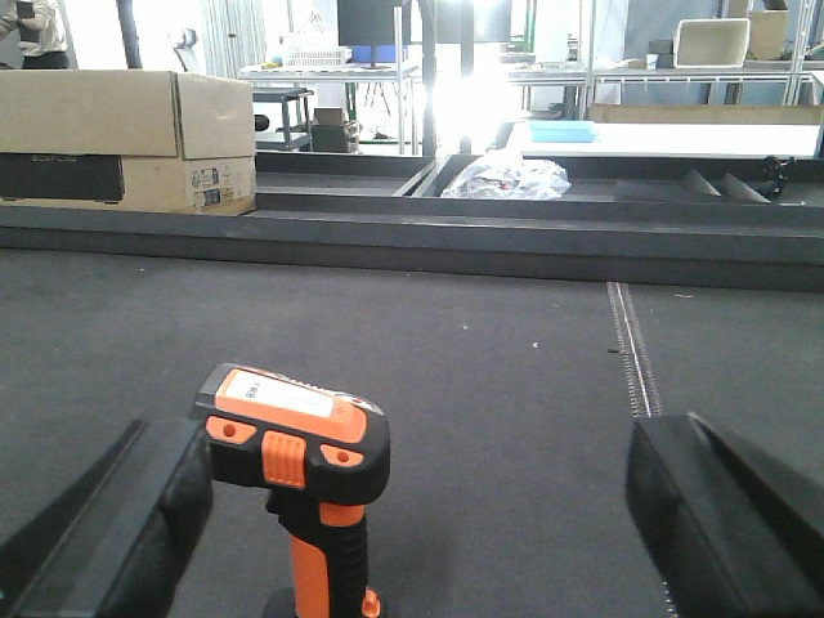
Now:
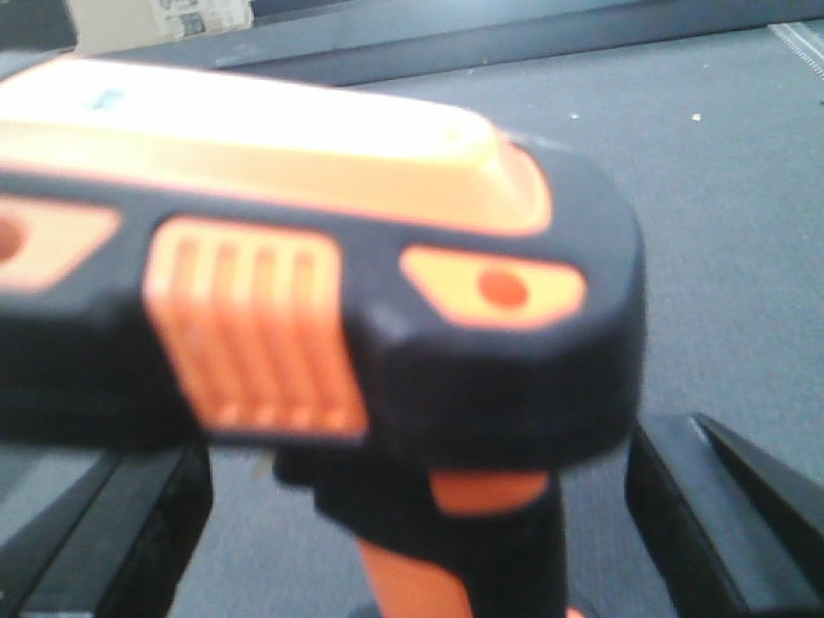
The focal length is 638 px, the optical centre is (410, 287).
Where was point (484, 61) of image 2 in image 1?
[419, 268]
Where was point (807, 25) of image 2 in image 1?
[629, 287]
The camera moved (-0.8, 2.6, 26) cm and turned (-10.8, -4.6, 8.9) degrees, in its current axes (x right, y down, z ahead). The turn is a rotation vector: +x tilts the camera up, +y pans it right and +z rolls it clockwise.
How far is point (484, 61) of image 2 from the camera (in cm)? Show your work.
Same point in image 1: (419, 268)
Lens distortion: small
With the camera's turn undone = (419, 268) rotated by (10.8, 4.6, -8.9) degrees = (459, 140)
Parallax in y = 140 - 61 = 79 px
Pixels from centre = 140 - 287 = -147 px
Depth = (focal length * move down - pixels from centre * move ahead) / parallax = (638 * 2.6 - (-147) * 26) / 79 = (1658.8 - (-3822)) / 79 = 5480.8 / 79 = 69.4 cm
